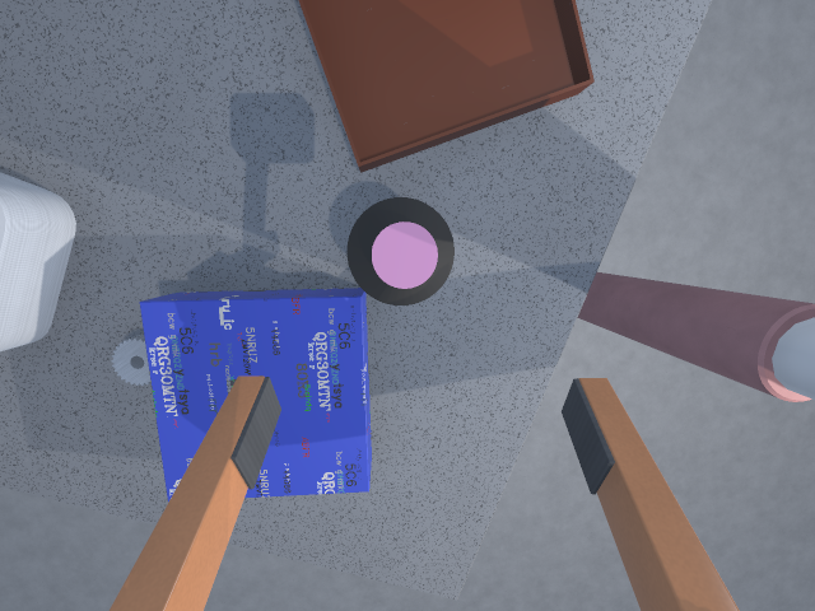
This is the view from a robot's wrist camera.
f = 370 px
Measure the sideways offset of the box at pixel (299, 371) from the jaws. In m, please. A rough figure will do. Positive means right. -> -0.09
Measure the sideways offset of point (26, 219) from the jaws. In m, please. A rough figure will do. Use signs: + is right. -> -0.27
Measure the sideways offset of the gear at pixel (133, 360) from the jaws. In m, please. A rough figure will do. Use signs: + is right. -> -0.23
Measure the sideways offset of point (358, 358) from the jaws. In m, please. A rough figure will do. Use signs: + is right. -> -0.04
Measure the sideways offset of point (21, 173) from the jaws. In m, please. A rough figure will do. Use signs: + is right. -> -0.31
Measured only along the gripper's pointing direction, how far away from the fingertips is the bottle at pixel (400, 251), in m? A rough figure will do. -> 0.08
